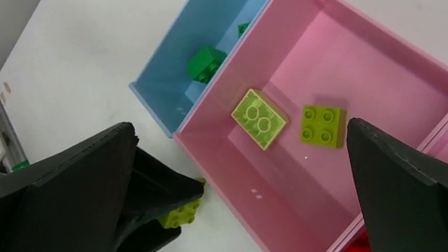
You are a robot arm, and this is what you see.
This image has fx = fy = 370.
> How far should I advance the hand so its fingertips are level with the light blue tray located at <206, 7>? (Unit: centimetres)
19.4 centimeters
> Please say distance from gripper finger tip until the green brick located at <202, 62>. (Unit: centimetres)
21.3 centimeters
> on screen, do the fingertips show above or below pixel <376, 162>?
above
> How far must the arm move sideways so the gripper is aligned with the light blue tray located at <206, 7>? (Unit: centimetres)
3.8 centimeters left
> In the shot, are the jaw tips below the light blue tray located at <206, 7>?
yes
